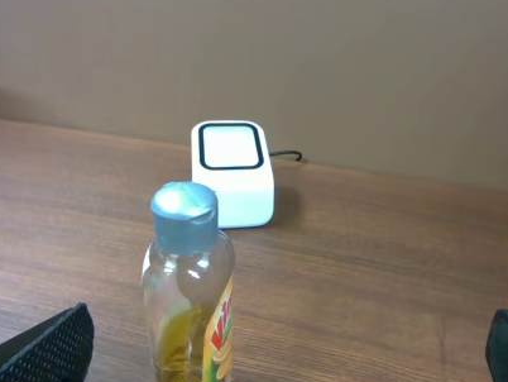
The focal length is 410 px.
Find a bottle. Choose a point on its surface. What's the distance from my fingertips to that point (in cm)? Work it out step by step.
Where the fingertips would meet: pixel (289, 329), depth ≈ 9.5 cm
Bottle: pixel (191, 259), depth ≈ 19.5 cm
Ahead = object depth − fingertip depth = 19.5 − 9.5 = 10.0 cm
Right of the fingertips ≈ -4.7 cm
Down from the fingertips ≈ 0.4 cm
Distance = √(ahead² + right² + down²) = √(10.0² + (-4.7)² + 0.4²) = 11.1 cm
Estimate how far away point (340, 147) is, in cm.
62.7
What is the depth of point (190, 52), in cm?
61.5
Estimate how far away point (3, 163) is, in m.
0.58
